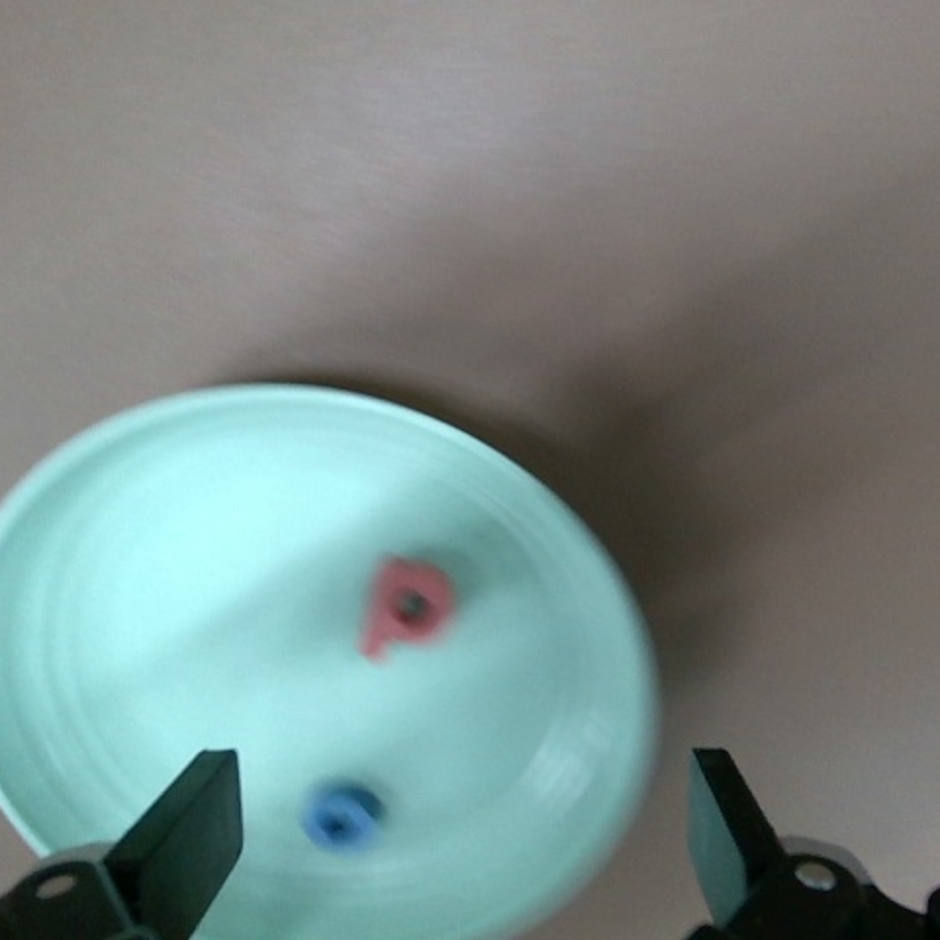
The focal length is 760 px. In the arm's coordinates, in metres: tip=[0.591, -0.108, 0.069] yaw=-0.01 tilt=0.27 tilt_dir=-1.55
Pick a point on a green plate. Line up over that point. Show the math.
Green plate: at (118, 529)
Spot straight below the gripper: (477, 609)
Offset right in the picture ~ -0.100 m
Offset up in the picture ~ 0.030 m
Picture right, in the arm's axes = (cos(yaw), sin(yaw)) = (cos(-0.01), sin(-0.01)) = (1.000, -0.010)
Picture up, in the arm's axes = (-sin(yaw), cos(yaw)) = (0.010, 1.000)
Move = offset right * picture right + offset up * picture up = -0.100 * (1.000, -0.010) + 0.030 * (0.010, 1.000) = (-0.100, 0.031) m
Target = tip + move = (0.591, -0.108) + (-0.100, 0.031) = (0.491, -0.077) m
Distance to move = sqrt((-0.100)**2 + 0.031**2) = 0.105 m
Lined up before the move (within 0.02 m)? 0.105 >= 0.02, so no
